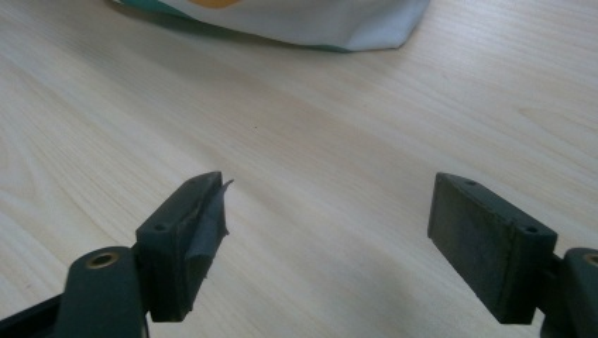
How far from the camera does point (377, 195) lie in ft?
0.46

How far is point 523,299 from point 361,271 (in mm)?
64

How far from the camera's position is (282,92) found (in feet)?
0.60

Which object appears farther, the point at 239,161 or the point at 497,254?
the point at 239,161

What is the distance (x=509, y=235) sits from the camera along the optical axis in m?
0.07

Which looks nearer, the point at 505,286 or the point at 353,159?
the point at 505,286

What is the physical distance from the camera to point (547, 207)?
130mm

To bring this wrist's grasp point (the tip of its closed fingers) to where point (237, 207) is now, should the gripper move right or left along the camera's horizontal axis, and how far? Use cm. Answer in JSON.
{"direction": "left", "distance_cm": 3.7}

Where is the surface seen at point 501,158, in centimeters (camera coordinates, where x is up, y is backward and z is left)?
(0.5, -14.5, -9.7)

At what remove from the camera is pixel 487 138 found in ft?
0.50

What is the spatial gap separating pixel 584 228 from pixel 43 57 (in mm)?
342

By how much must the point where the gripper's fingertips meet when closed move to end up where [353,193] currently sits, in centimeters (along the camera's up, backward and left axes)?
(-0.5, -3.1, -1.7)

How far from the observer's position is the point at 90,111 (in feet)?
0.63

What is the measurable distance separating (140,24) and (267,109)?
14.4 centimetres

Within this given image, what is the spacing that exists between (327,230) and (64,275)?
0.12 metres

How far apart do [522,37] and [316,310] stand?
203 mm

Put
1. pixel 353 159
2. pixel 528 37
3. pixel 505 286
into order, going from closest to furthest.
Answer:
pixel 505 286
pixel 353 159
pixel 528 37

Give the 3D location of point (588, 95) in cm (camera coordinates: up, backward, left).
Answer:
(3.9, -16.1, -15.3)

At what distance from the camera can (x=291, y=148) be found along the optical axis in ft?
0.53

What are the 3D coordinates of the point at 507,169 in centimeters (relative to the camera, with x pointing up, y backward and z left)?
(0.0, -14.2, -9.7)

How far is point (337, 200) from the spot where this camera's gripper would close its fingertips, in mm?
32

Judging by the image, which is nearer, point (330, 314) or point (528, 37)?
point (330, 314)

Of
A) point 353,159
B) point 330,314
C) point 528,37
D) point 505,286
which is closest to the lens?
point 505,286

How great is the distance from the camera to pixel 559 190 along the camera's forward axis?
0.13 meters

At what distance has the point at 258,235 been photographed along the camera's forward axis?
136mm

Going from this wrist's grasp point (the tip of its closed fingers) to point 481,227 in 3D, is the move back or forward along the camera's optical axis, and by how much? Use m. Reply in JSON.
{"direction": "back", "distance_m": 0.038}

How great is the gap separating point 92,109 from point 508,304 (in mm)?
227
